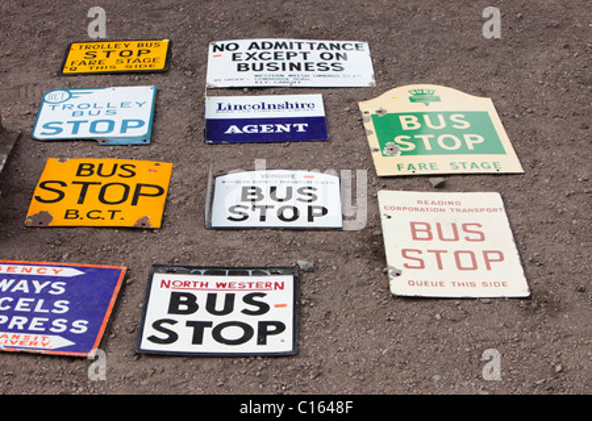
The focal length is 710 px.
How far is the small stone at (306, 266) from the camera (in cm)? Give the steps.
Edges: (296, 264), (314, 268)
True size ~ 9.8 cm
Apparent size = sqrt((314 - 296)**2 + (268 - 264)**2) = 18 px
Distance from the camera = focal length * true size / apparent size = 710 * 9.8 / 18 = 386.6 cm
